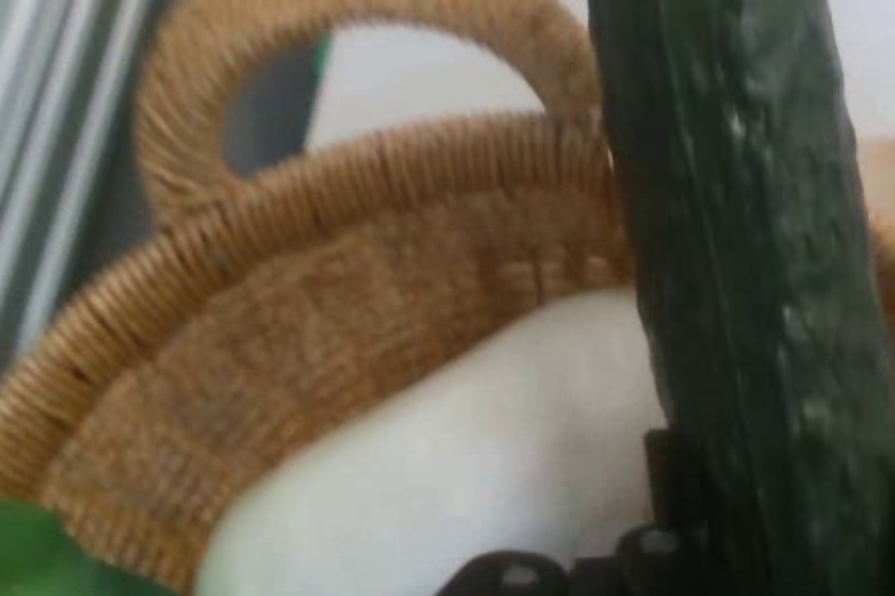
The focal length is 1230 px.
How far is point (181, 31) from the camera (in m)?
0.261
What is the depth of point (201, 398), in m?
0.308
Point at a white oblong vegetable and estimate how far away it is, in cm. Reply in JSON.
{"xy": [513, 449], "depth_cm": 26.7}
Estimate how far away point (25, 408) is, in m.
0.282
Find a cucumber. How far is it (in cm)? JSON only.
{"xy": [730, 136], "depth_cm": 15.0}
